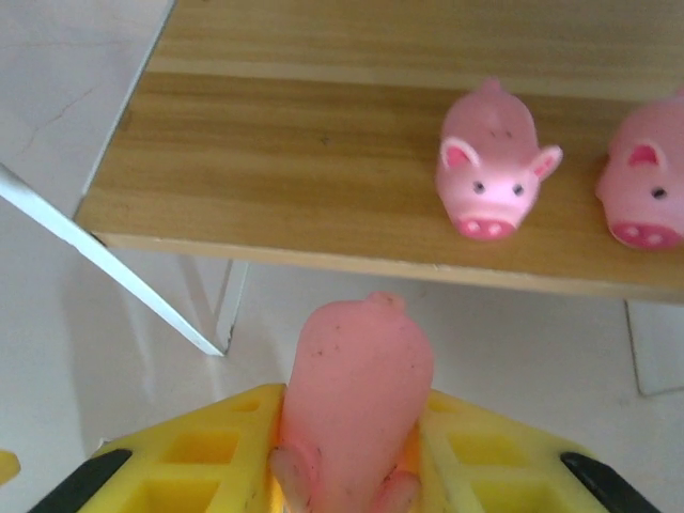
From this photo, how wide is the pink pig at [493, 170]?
37 mm.
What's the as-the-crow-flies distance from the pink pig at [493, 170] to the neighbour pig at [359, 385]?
79 mm.
